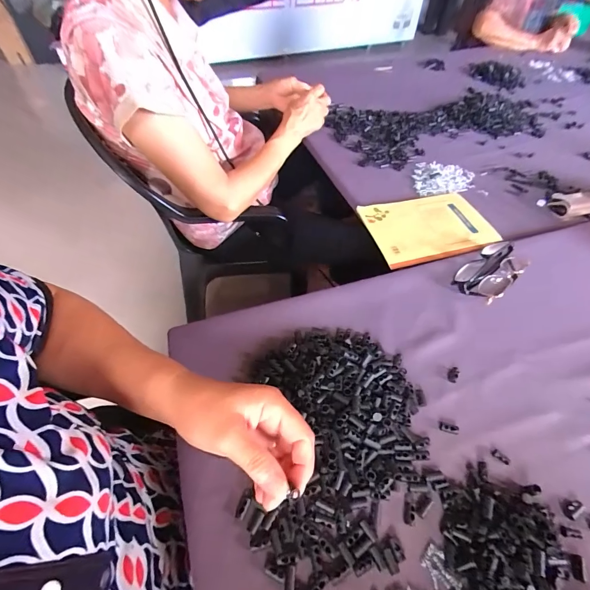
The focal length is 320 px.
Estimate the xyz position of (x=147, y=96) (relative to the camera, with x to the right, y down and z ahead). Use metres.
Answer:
(-0.205, -0.277, 0.452)

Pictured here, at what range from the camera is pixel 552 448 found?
1.130 feet

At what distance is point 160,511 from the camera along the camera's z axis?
1.063ft

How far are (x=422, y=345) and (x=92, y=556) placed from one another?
37.3cm

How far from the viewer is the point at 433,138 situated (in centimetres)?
78.6

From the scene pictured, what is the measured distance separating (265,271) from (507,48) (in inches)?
51.49

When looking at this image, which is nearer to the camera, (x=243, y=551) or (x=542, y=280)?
(x=243, y=551)

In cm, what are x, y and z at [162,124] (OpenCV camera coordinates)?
(-19.4, -25.0, 47.4)

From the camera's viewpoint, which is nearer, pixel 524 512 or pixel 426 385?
pixel 524 512

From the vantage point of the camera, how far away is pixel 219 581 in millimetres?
273

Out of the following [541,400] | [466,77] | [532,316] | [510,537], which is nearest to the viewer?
[510,537]

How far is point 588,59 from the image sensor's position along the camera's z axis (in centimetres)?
127.9

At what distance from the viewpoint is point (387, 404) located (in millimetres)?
352

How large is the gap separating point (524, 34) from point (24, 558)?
184.7 centimetres

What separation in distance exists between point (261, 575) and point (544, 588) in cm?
22.9

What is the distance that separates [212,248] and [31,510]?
63.4 cm

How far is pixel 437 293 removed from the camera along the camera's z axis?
0.465m

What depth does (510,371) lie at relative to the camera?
39.4 cm

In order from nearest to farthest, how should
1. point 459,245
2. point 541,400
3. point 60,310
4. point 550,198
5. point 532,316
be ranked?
point 60,310 → point 541,400 → point 532,316 → point 459,245 → point 550,198

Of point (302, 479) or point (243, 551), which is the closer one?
point (302, 479)

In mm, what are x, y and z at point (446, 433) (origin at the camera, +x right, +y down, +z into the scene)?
(164, 150, 351)

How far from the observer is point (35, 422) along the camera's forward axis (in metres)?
0.215

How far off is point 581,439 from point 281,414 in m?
0.339
